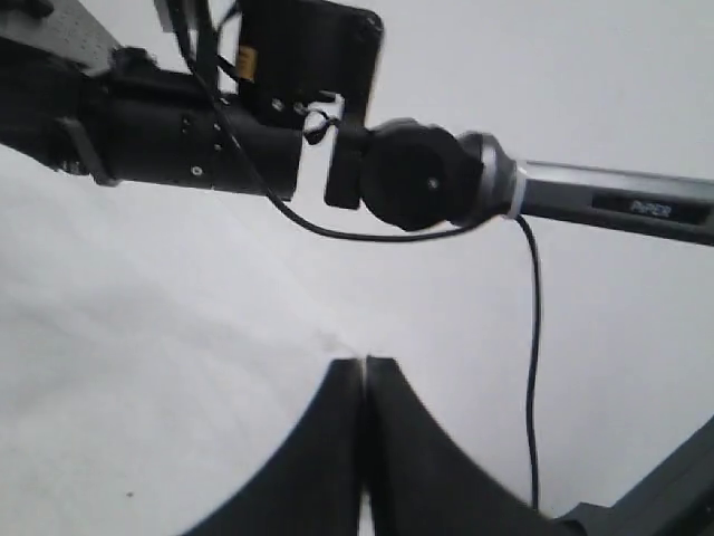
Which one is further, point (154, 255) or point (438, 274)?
point (438, 274)

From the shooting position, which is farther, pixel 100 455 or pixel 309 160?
pixel 309 160

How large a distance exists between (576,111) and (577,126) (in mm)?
18

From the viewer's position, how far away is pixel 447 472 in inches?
2.91

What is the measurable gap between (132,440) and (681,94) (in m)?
0.632

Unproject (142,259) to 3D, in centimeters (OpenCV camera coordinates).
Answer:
(-20.6, 1.5, 52.8)

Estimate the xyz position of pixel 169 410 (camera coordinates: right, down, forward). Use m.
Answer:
(-0.140, 0.123, 0.411)

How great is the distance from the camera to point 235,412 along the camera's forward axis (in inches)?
18.07

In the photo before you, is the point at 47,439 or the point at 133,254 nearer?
the point at 47,439

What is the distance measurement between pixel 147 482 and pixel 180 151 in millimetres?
210

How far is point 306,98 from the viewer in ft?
1.021

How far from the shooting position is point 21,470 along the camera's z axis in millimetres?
303

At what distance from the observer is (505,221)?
0.679 metres

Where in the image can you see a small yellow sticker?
(248, 60)

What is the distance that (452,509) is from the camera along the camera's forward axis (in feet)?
0.213

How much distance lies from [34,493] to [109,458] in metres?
0.053

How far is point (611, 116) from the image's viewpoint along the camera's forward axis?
0.634 metres

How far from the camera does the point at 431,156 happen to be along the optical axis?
0.315 m
